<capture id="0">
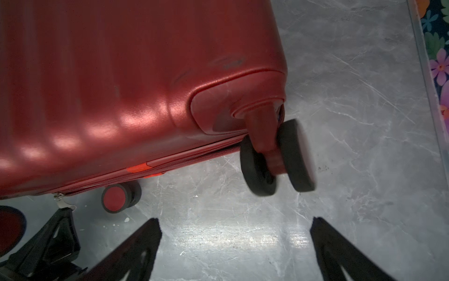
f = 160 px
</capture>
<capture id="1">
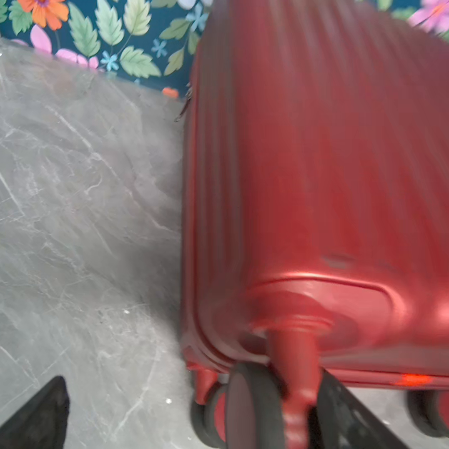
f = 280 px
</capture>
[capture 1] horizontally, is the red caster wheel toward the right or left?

Right

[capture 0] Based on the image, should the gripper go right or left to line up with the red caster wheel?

Left

